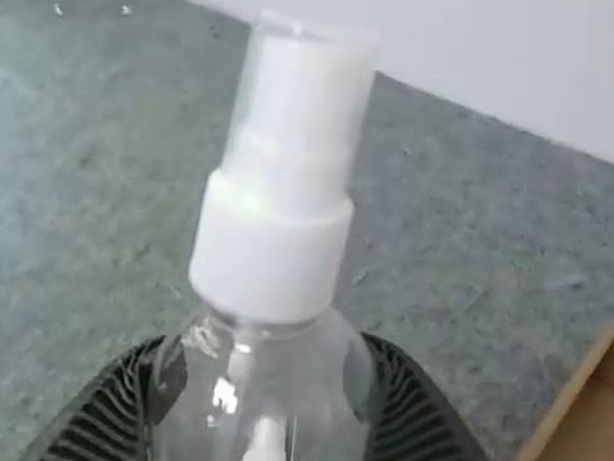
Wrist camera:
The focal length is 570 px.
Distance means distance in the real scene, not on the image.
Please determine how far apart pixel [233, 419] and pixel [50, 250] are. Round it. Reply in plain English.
Approximately 0.30m.

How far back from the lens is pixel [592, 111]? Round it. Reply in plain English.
0.45m from the camera.

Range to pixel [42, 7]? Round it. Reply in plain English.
0.54m.

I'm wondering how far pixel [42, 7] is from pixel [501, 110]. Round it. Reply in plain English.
Close to 0.43m.

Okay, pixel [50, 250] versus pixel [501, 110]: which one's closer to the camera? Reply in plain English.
Looks like pixel [50, 250].

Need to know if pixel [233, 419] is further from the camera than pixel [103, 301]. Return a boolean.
false

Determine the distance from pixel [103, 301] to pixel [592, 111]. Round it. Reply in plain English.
My estimate is 0.39m.

